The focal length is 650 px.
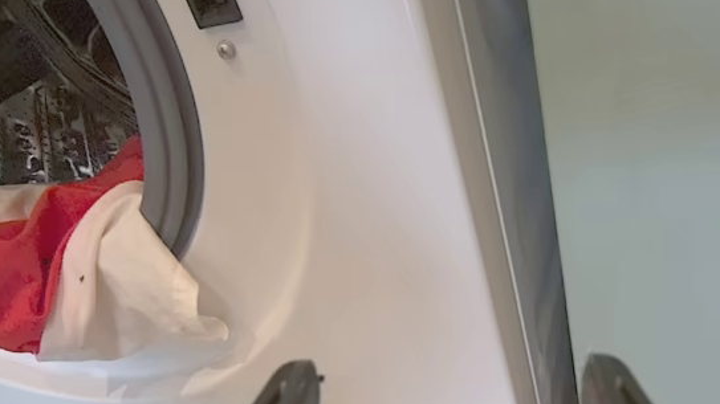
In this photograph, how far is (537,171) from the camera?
30.5cm

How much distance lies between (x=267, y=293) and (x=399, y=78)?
0.176 meters

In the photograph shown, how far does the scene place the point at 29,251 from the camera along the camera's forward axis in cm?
39.9

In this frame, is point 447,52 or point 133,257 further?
point 133,257

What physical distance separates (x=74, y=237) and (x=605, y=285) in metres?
0.311

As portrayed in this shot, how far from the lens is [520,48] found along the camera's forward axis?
0.272 m

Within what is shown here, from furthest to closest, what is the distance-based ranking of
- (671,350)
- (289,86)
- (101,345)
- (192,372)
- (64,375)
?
(64,375), (192,372), (101,345), (671,350), (289,86)

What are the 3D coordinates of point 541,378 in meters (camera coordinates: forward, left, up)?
(0.376, -0.112, -0.109)

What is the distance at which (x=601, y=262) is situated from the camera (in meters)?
0.309

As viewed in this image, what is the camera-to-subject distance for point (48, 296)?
397 mm

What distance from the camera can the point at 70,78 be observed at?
2.428 feet

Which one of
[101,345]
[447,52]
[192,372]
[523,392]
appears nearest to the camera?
[447,52]

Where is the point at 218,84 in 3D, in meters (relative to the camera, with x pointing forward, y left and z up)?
(0.331, 0.067, 0.056)

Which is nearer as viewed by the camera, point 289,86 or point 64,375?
point 289,86

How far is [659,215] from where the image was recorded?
0.286 meters

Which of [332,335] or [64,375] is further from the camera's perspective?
[64,375]

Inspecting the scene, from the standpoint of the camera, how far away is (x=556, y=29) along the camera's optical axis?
0.831ft

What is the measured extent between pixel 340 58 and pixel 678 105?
142 mm

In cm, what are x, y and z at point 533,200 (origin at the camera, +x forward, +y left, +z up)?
(31.5, -8.7, 0.0)

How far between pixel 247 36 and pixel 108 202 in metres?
0.164

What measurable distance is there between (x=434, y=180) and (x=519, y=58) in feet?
0.221

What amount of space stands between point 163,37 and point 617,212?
0.758ft

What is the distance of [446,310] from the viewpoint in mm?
351
